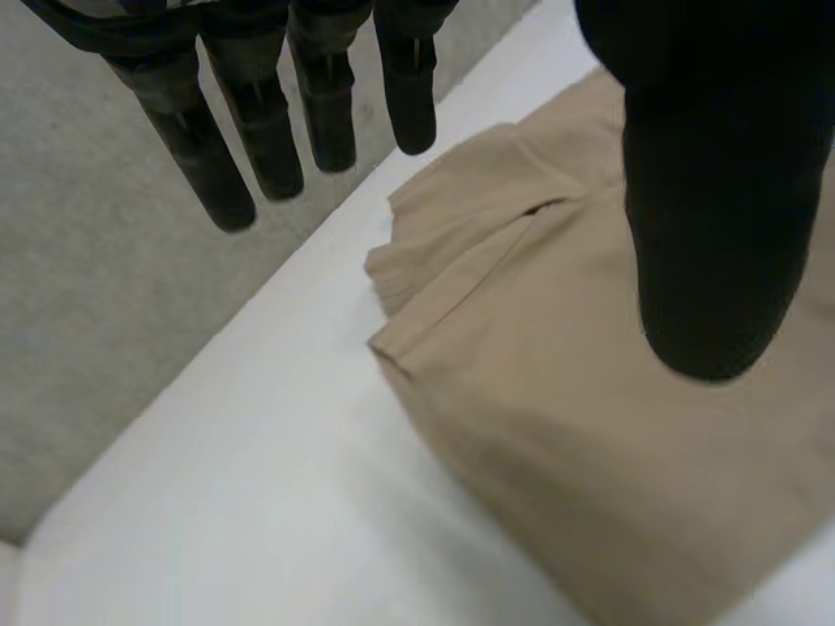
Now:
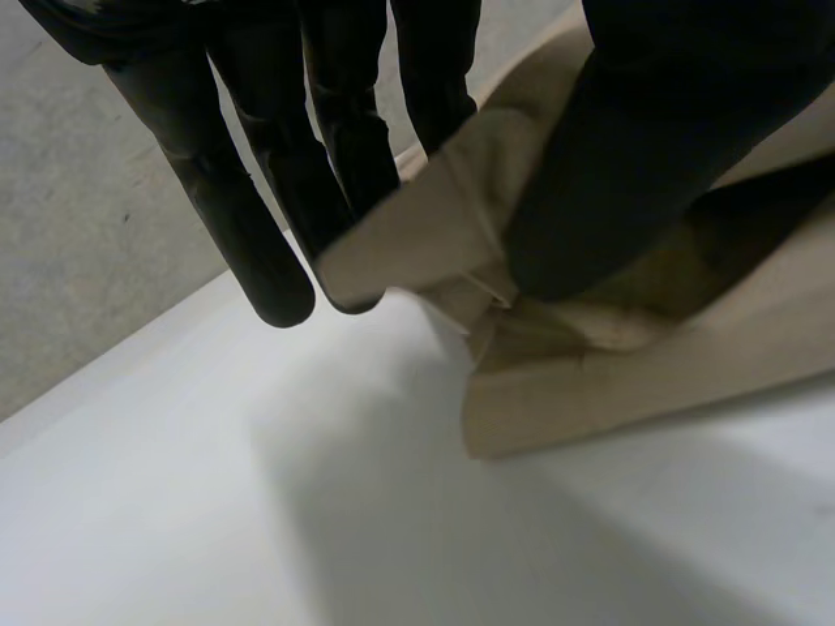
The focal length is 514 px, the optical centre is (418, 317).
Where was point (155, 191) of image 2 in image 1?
[174, 267]
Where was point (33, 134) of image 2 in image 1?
[82, 249]
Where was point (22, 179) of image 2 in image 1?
[82, 282]
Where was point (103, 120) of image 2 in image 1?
[127, 226]
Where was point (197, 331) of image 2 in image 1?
[231, 369]
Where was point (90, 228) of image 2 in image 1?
[135, 305]
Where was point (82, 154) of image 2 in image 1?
[118, 254]
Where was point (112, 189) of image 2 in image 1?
[144, 274]
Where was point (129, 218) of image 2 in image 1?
[160, 291]
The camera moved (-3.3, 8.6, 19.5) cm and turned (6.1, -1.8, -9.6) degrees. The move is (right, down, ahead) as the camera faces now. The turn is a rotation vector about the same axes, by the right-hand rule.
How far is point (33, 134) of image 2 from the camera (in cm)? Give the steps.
In image 1: (82, 249)
Lens distortion: small
Corrected for the turn = (82, 249) rotated by (-6.1, 1.8, 9.6) degrees = (120, 253)
Disparity in y = 253 - 134 = 119 px
Pixels from centre = 253 - 317 = -64 px
Depth = (focal length * move down - pixels from centre * move ahead) / disparity = (514 * 8.6 - (-64) * 19.5) / 119 = (4420.4 - (-1248)) / 119 = 5668.4 / 119 = 47.6 cm
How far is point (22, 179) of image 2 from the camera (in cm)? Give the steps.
In image 1: (82, 282)
Lens distortion: small
Corrected for the turn = (82, 282) rotated by (-6.1, 1.8, 9.6) degrees = (112, 284)
Disparity in y = 284 - 179 = 105 px
Pixels from centre = 284 - 317 = -33 px
Depth = (focal length * move down - pixels from centre * move ahead) / disparity = (514 * 8.6 - (-33) * 19.5) / 105 = (4420.4 - (-643.5)) / 105 = 5063.9 / 105 = 48.2 cm
